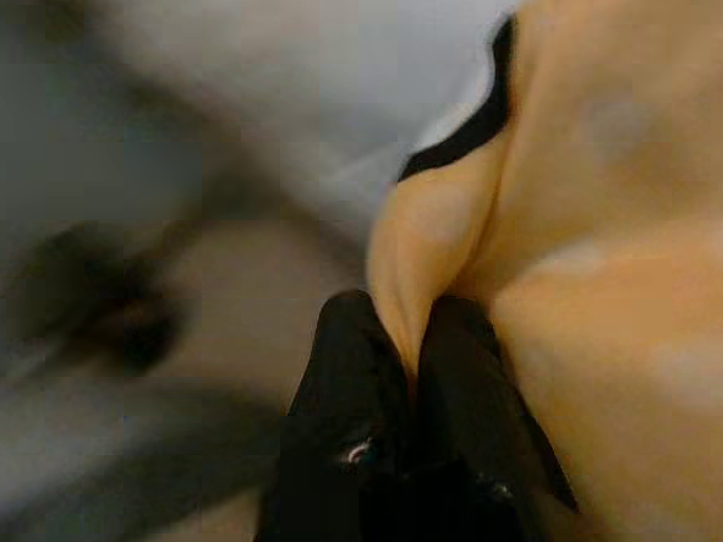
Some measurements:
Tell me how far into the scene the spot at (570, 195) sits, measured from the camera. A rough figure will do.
roughly 8 centimeters

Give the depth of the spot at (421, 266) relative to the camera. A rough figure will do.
roughly 8 centimeters

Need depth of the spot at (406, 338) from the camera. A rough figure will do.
roughly 8 centimeters

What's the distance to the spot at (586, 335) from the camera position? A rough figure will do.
roughly 8 centimeters

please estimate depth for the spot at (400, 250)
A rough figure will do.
roughly 8 centimeters

